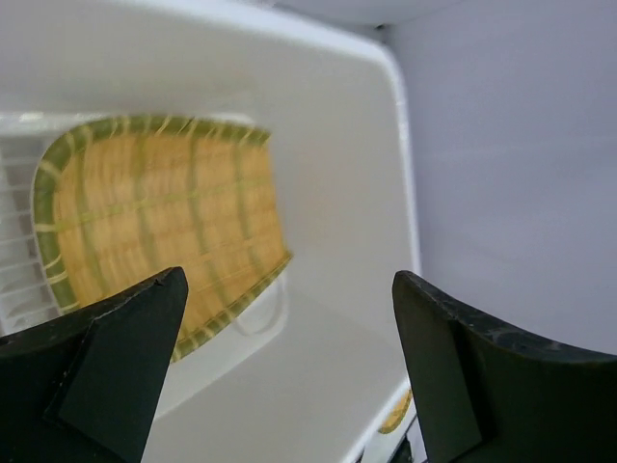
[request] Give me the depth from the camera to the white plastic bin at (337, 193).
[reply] Roughly 0.348m.
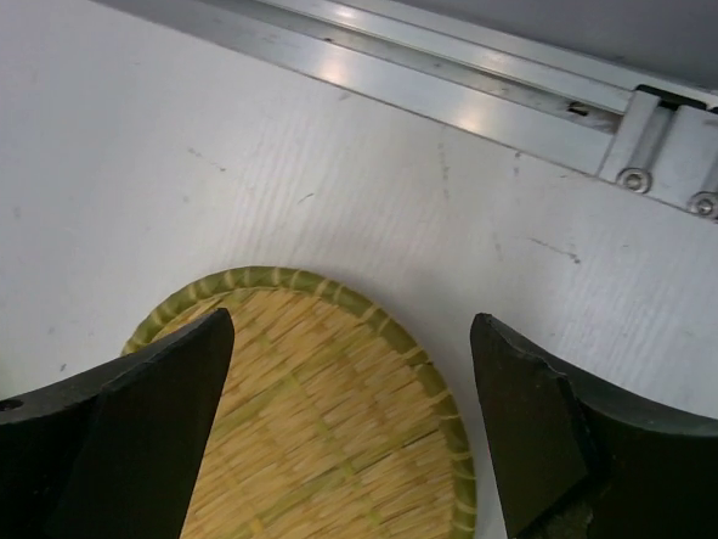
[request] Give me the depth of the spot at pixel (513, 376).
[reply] Roughly 0.110m.
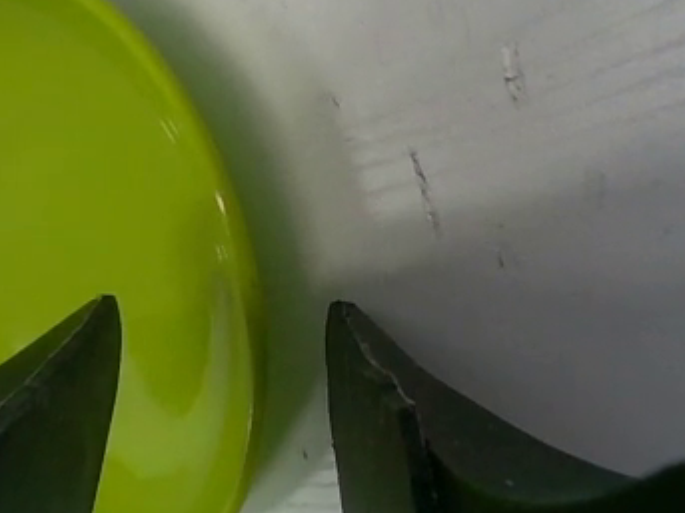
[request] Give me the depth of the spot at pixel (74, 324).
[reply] Roughly 0.125m.
